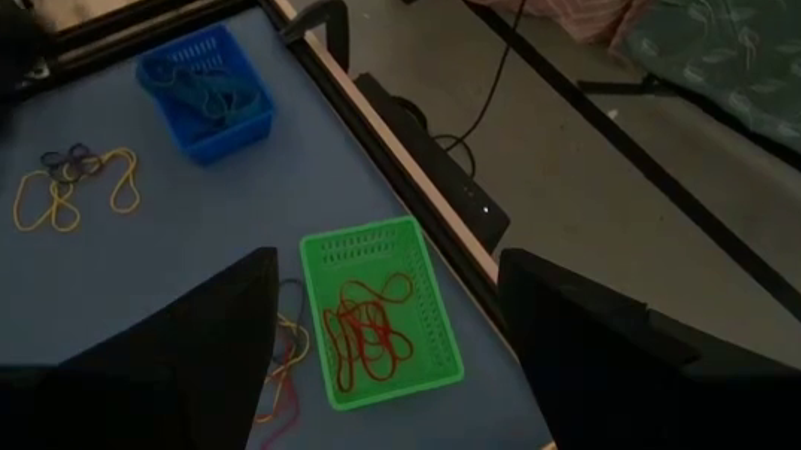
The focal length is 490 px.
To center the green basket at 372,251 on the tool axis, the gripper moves 1.3 centimetres to the right and 17.9 centimetres down.
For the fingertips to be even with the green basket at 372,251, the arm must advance 33.6 centimetres.
